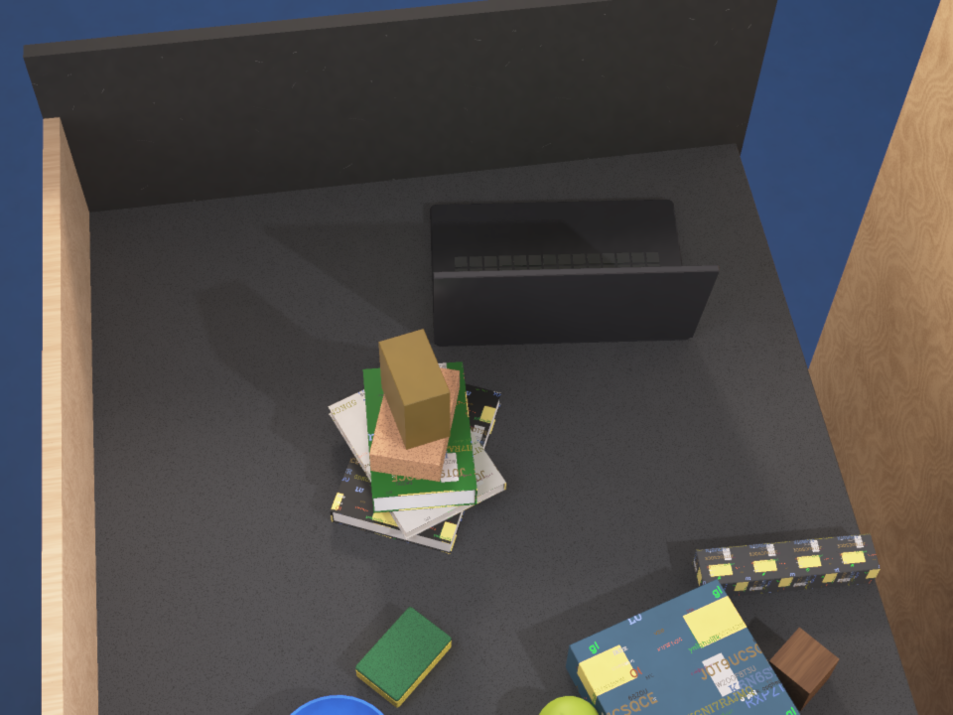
Operator: Determine whether the spot at (654, 627) or the spot at (510, 233) is closer to the camera.
Robot: spot at (654, 627)
Operator: Can you estimate how far the box at (415, 388) is from the cube at (802, 667) in meters? Just the number.
Robot: 0.51
Operator: distance camera the cube at (802, 667)
[meters] Just the number.
Robot: 1.64
Operator: Who's farther from the camera here, the spot at (567, 330) or the box at (415, 388)?
Robot: spot at (567, 330)
Operator: Judging by depth only, is the spot at (632, 274) nearer to the viewer than the spot at (447, 192)?
Robot: Yes.
Operator: Using depth, how far is the spot at (632, 274) from the sponge at (403, 656) in meters? Just the number.
Robot: 0.49
Operator: Give me the depth of the sponge at (403, 656). [meters] Just the number.
Robot: 1.67
